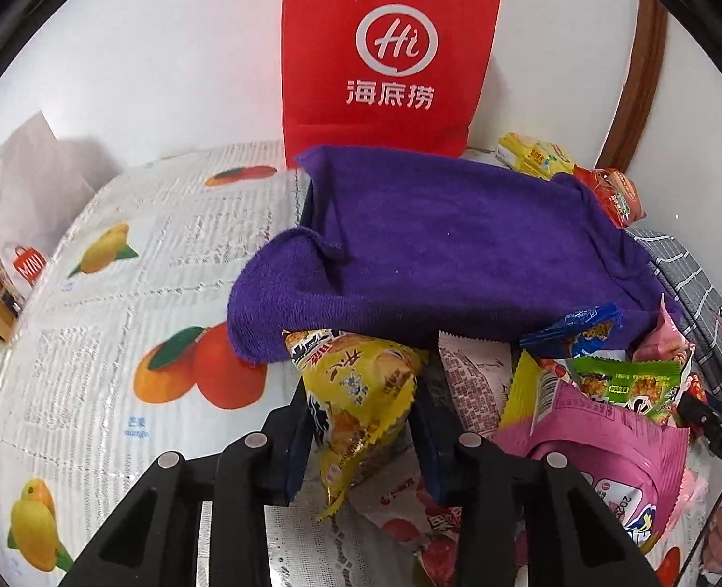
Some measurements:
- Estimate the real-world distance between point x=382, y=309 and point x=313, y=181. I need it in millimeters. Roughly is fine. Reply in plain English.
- Roughly 128mm in a straight line.
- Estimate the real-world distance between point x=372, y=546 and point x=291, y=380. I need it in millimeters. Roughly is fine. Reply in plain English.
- Roughly 86mm in a straight line.
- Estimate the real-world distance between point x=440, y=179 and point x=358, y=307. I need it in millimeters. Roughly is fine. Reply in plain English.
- Roughly 207mm in a straight line.
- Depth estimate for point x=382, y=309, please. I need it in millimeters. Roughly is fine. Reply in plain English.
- About 129mm from the camera.
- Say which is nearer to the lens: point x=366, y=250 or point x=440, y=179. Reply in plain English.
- I'd say point x=366, y=250.
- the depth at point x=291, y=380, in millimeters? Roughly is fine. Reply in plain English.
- It's about 136mm away.
